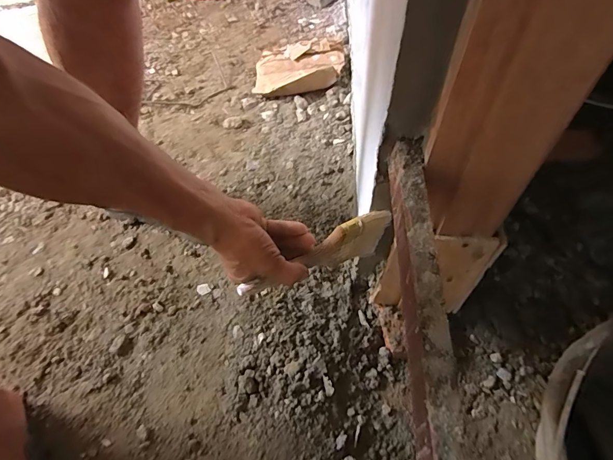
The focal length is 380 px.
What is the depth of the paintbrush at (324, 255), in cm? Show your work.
Edges: (239, 296), (391, 219)
Real span across the view ≈ 21.4 cm
Apparent span = √((391 - 239)² + (296 - 219)²) = 170 px
Depth = focal length × real span / apparent span = 380 × 21.4 / 170 = 47.8 cm
